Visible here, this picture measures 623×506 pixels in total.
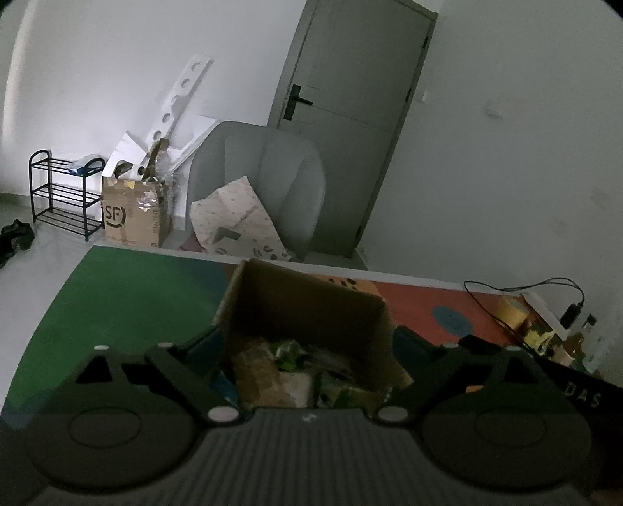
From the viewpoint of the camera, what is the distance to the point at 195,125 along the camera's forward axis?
5.048ft

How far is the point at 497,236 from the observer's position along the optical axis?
100.2 centimetres

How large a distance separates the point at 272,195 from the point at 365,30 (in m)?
1.394

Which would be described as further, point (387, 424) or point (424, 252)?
point (424, 252)

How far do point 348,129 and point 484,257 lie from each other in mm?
1199

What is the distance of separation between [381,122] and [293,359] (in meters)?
1.884

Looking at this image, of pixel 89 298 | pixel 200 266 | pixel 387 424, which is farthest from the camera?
pixel 200 266

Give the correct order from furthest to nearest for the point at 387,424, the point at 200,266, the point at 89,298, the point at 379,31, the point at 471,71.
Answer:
the point at 379,31
the point at 471,71
the point at 200,266
the point at 89,298
the point at 387,424

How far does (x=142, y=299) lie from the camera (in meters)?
0.325

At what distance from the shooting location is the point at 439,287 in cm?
60.0

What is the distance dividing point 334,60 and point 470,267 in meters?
1.435

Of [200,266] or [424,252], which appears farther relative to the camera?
[424,252]

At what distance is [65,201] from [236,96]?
1.413 meters

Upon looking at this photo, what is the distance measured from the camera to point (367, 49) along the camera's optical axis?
58.12 inches

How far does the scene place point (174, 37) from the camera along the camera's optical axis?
1.209 m

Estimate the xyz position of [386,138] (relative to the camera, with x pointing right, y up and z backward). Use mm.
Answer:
(539, 844, -1834)

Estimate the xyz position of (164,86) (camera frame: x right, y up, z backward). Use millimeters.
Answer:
(-867, 1048, -1357)

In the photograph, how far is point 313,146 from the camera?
3.254ft

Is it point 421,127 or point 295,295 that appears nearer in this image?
point 295,295

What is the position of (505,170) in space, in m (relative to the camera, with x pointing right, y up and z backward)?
(0.822, 0.378, -0.970)

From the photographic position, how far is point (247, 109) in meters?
1.573

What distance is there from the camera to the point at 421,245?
59.22 inches

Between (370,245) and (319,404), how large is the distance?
74.01 inches
